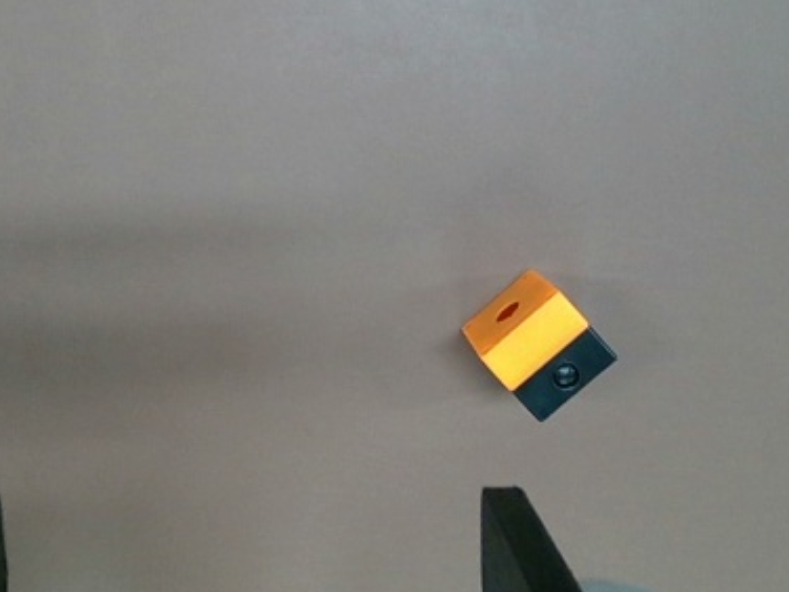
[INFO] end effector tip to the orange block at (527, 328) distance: 427 mm
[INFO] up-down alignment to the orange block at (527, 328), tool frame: 70 mm down
